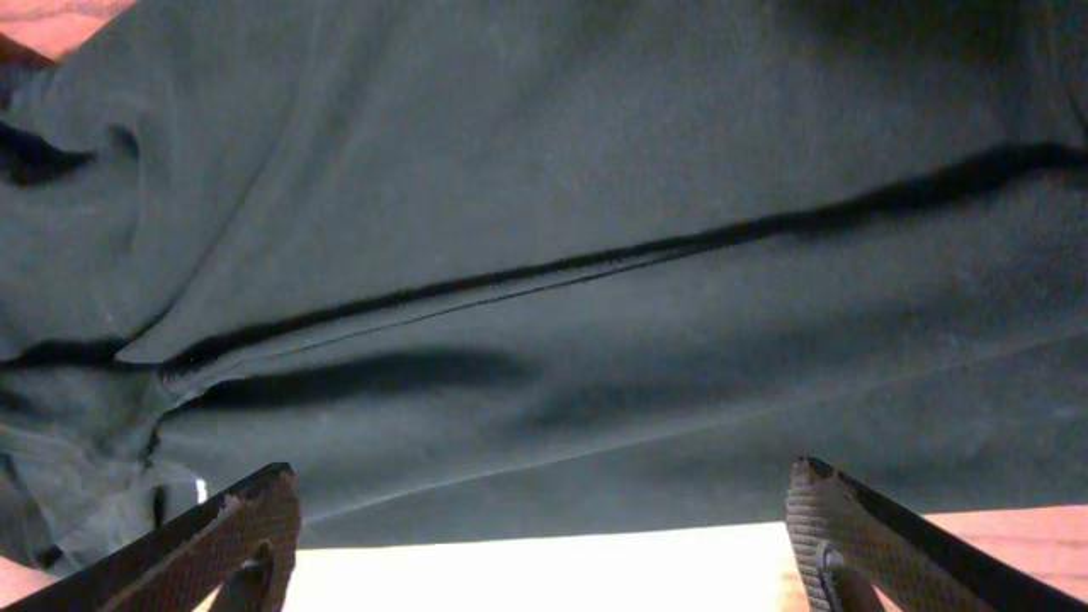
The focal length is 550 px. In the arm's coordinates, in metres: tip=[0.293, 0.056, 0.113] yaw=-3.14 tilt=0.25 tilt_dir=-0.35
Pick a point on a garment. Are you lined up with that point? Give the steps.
Garment: at (527, 260)
Where the gripper would land: (618, 288)
Offset right in the picture: about -0.036 m
Offset up in the picture: about 0.008 m
Picture right, in the arm's axes = (cos(yaw), sin(yaw)) = (cos(-3.14), sin(-3.14)) = (-1.000, -0.002)
Picture up, in the arm's axes = (-sin(yaw), cos(yaw)) = (0.002, -1.000)
Move = offset right * picture right + offset up * picture up = -0.036 * (-1.000, -0.002) + 0.008 * (0.002, -1.000) = (0.036, -0.008) m
Goal = tip + move = (0.293, 0.056) + (0.036, -0.008) = (0.329, 0.048) m
Distance to move = sqrt(0.036^2 + (-0.008)^2) = 0.037 m
Lined up (within 0.02 m)? 0.037 >= 0.02, so no
